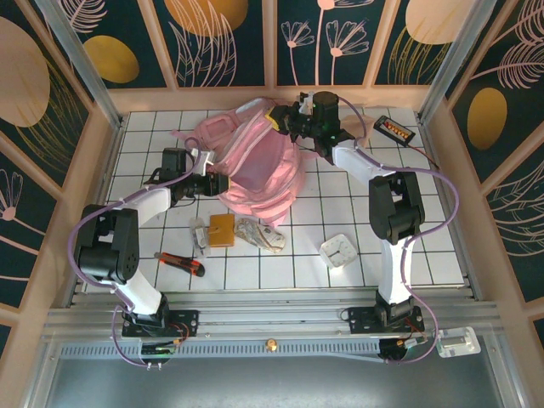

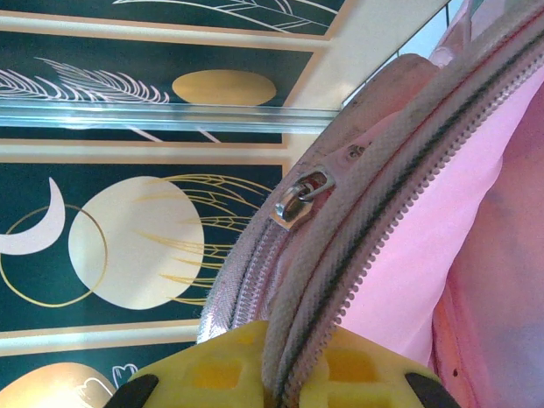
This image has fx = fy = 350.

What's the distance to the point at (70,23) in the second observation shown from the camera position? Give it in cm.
40.2 centimeters
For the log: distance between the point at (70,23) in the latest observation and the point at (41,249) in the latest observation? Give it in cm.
41.8 centimeters
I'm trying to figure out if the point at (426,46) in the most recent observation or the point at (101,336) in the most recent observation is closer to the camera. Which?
The point at (426,46) in the most recent observation
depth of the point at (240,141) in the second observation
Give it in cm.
71.1 centimeters
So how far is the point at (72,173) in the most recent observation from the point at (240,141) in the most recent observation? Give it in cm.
32.7 centimeters
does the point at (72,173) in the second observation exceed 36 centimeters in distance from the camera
Yep
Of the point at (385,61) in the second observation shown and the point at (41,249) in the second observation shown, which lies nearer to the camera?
The point at (385,61) in the second observation shown
